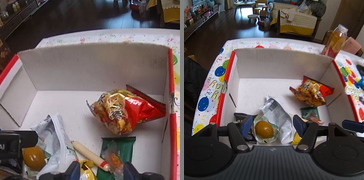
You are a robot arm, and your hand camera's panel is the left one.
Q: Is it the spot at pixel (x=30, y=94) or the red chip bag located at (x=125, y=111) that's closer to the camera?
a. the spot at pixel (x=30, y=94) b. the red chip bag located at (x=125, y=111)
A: b.
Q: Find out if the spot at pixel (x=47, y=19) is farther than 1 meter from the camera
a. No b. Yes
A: b.
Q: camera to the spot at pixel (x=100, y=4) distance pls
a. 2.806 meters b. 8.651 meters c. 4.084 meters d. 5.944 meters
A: a.
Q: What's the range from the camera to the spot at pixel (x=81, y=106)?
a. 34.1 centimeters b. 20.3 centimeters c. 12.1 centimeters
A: a.
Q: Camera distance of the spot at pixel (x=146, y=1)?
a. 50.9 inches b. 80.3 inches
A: b.
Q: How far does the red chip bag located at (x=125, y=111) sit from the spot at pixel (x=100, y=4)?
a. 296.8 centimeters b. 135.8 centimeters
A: a.
